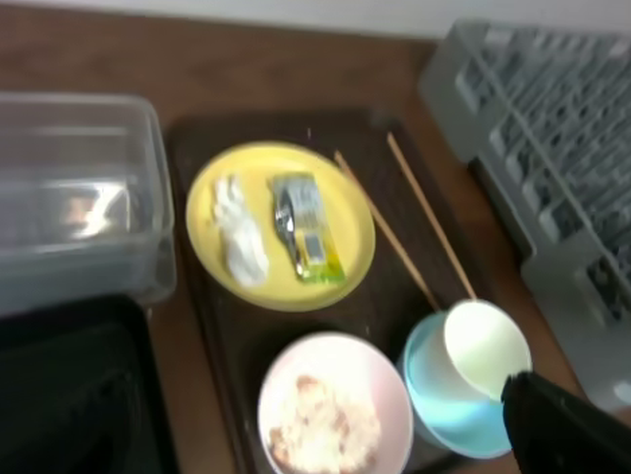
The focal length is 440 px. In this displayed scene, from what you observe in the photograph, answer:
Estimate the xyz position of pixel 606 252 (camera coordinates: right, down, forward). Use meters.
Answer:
(0.282, 0.015, 0.417)

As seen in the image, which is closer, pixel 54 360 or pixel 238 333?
pixel 54 360

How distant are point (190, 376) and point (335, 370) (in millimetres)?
117

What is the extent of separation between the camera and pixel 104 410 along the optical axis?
0.087 metres

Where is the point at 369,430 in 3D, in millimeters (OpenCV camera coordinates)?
(43, 155, 348)

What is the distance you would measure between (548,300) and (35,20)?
650mm

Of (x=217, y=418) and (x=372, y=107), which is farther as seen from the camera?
(x=372, y=107)

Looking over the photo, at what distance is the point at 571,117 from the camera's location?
2.131 ft

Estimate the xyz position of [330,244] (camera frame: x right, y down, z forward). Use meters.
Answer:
(0.014, 0.007, 0.421)

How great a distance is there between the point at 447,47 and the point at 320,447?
501mm

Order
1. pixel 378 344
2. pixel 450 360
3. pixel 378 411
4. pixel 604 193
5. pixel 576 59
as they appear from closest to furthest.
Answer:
pixel 450 360 → pixel 378 411 → pixel 378 344 → pixel 604 193 → pixel 576 59

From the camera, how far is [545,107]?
64.8 centimetres

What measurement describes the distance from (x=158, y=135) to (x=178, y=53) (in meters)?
0.243

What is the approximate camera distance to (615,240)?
0.565m

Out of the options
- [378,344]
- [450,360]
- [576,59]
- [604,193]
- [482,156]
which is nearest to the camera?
[450,360]

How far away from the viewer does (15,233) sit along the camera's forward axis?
1.180 feet

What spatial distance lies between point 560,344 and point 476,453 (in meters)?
0.201

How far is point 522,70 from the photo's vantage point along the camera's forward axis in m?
0.645

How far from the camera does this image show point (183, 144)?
0.454 metres

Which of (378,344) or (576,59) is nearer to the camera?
(378,344)

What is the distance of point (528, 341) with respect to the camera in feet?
1.522

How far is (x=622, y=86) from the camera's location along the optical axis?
2.364 ft

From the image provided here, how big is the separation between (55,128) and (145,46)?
0.224 meters
